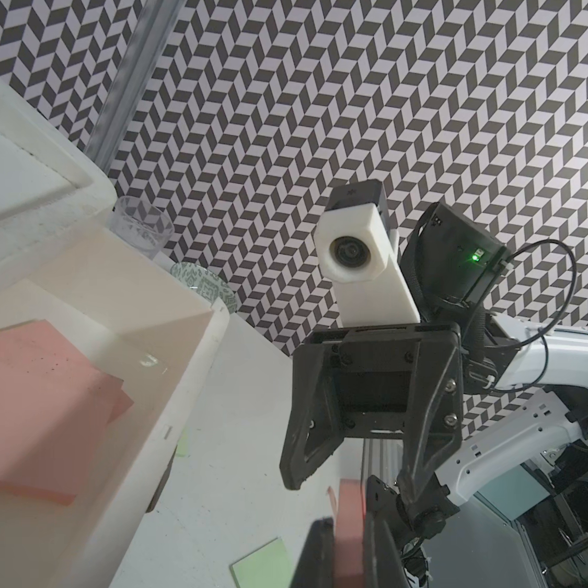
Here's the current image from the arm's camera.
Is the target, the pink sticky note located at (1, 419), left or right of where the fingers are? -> left
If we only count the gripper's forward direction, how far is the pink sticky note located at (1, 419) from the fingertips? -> about 3 in
